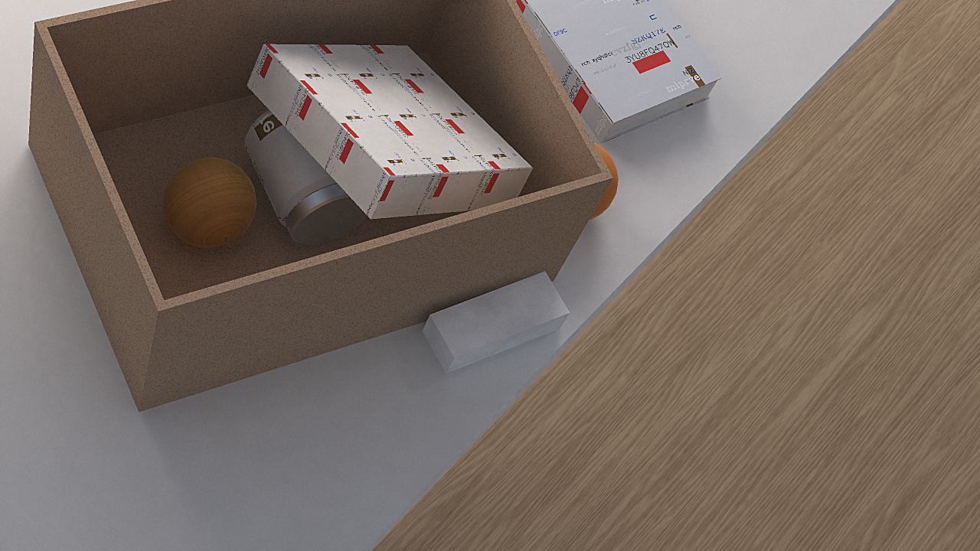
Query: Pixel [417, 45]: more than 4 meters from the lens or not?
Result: No
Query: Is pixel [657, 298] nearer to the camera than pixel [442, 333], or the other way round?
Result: Pixel [442, 333]
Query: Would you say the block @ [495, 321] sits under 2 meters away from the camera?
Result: Yes
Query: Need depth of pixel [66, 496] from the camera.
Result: Approx. 1.34 meters
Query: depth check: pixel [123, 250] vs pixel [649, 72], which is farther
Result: Pixel [649, 72]
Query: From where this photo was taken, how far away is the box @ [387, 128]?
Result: Approx. 1.39 meters
